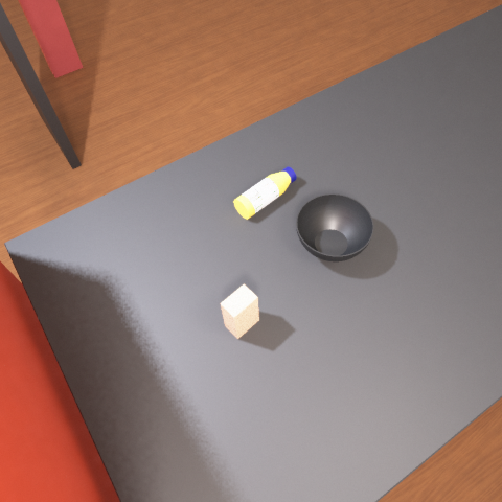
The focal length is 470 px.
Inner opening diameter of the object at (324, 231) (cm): 12
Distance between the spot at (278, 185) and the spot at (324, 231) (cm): 12
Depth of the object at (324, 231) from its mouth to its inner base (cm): 6
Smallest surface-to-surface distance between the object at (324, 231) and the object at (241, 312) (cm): 13
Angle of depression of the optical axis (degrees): 58
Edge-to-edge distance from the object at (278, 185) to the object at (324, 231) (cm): 7
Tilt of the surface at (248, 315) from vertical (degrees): 0
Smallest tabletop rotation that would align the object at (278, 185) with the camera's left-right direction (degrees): 41
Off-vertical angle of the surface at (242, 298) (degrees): 90
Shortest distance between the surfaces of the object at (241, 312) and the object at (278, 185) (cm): 17
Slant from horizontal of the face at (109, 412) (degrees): 0
